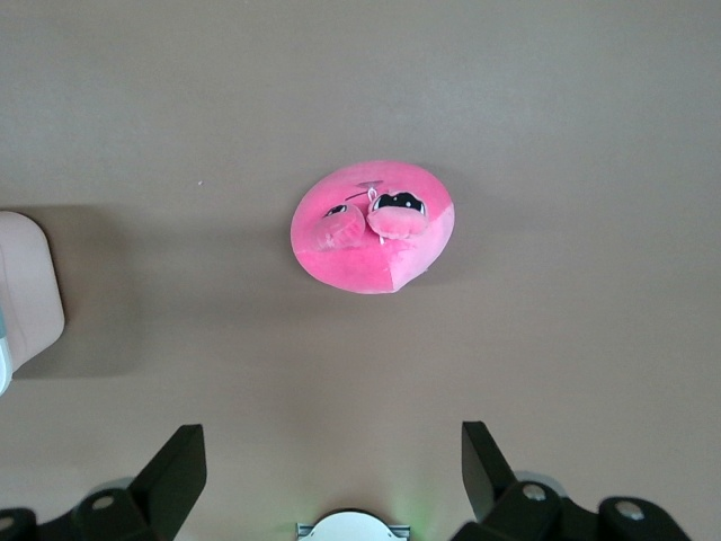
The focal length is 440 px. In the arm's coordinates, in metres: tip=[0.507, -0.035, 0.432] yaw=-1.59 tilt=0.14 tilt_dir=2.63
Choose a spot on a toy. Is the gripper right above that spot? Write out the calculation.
Toy: at (376, 242)
Spot straight below the gripper: (367, 263)
Gap right in the image ≈ 0.009 m
Gap up in the image ≈ 0.022 m
Image right, in the arm's axes = (cos(yaw), sin(yaw)) = (cos(-1.59), sin(-1.59)) = (-0.019, -1.000)
Image up, in the arm's axes = (-sin(yaw), cos(yaw)) = (1.000, -0.019)
Move = gap right × image right + gap up × image up = 0.009 × (-0.019, -1.000) + 0.022 × (1.000, -0.019) = (0.022, -0.009) m
Target = tip + move = (0.507, -0.035) + (0.022, -0.009) = (0.529, -0.044) m
Distance to move = √(0.022² + (-0.009)²) = 0.024 m
Lined up (within 0.02 m)? 0.024 ≥ 0.02, so no
